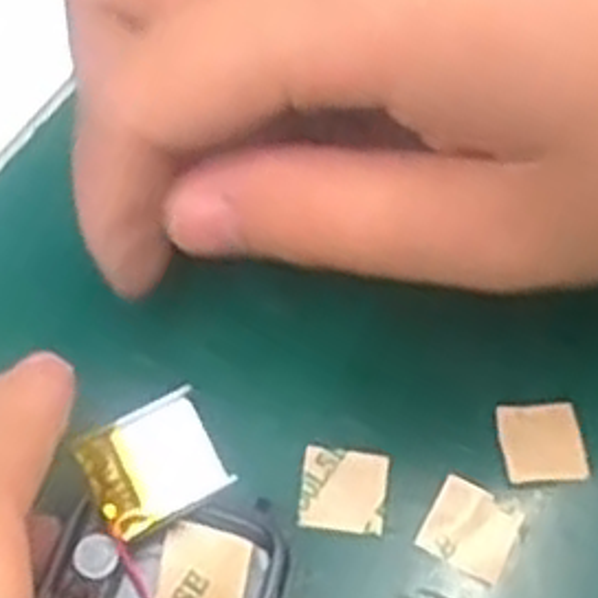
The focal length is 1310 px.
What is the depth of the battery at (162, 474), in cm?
21.7
